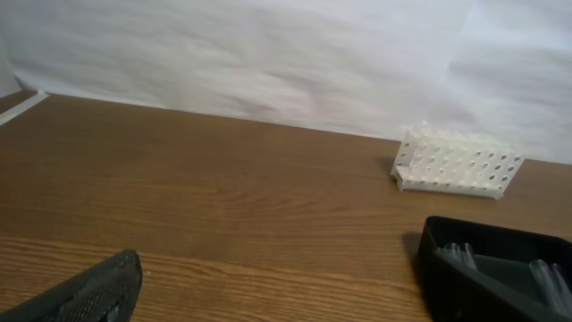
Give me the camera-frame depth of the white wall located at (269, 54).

0.564 m

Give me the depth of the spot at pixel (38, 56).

0.591 m

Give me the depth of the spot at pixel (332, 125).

0.632 m

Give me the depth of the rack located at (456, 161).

0.448 m

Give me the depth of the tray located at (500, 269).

0.342 m

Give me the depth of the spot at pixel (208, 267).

0.300 m

